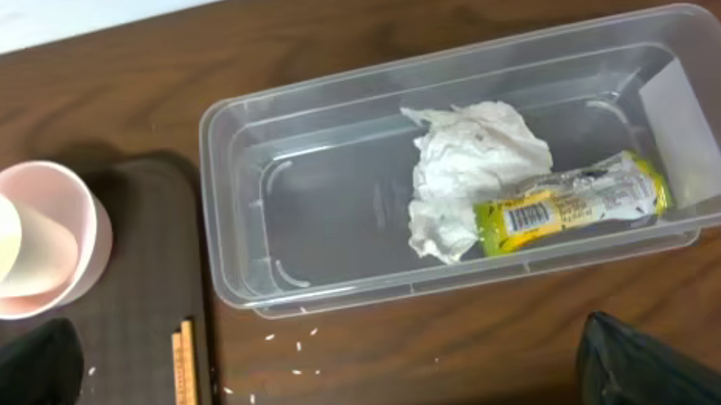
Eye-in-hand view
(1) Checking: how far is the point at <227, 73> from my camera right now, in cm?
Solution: Estimated at 43.6cm.
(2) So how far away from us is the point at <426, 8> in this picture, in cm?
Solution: Close to 43.8cm.
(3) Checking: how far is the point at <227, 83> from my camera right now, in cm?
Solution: Estimated at 43.3cm.
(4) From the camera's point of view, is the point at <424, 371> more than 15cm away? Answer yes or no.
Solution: yes
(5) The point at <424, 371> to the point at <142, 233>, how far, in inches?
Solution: Around 9.7in.
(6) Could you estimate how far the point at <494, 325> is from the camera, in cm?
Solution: Somewhere near 37.3cm.
